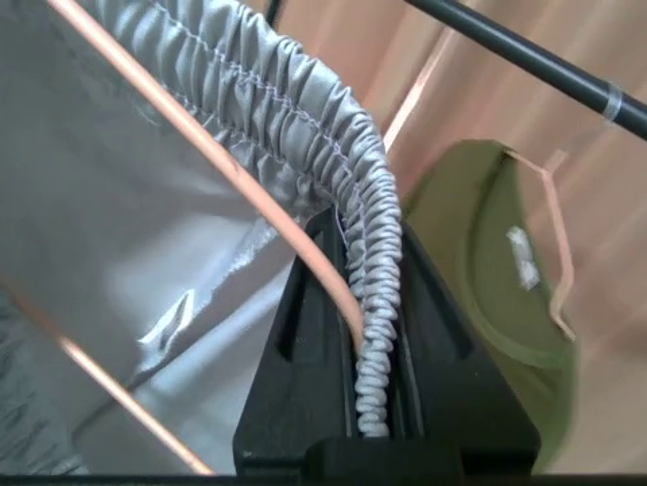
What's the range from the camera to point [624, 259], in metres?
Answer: 0.572 metres
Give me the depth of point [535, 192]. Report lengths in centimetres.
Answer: 59.6 centimetres
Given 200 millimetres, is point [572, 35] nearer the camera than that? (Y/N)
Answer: N
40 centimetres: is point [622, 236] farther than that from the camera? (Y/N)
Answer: Y
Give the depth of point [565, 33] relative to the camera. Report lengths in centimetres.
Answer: 51.1 centimetres
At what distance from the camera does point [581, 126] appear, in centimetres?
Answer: 53.9 centimetres
